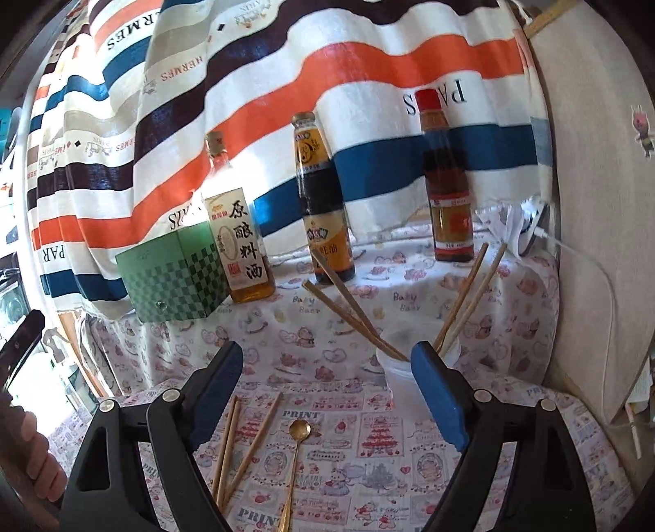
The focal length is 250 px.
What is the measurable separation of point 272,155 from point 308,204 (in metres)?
0.101

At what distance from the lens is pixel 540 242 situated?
0.281 m

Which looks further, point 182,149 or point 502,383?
point 182,149

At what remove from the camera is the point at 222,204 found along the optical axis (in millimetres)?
313

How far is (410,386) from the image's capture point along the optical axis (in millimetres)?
240

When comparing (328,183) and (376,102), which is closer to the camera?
(376,102)

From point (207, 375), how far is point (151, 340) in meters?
0.439

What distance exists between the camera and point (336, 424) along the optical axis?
0.936 feet

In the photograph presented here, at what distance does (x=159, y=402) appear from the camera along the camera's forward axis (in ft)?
0.202

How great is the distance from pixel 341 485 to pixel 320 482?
2.4 centimetres

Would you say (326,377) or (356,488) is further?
(326,377)

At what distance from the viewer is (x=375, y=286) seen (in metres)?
0.323

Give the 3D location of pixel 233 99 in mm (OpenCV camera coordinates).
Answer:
(-144, -269, 294)

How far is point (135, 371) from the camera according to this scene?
45.8 centimetres

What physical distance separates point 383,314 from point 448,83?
0.332m

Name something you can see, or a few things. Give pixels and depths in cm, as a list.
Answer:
- gold spoon (297, 450): 25.2 cm

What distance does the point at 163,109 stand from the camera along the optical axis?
29.1 centimetres

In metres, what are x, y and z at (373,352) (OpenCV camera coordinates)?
(0.065, 0.109, 0.341)
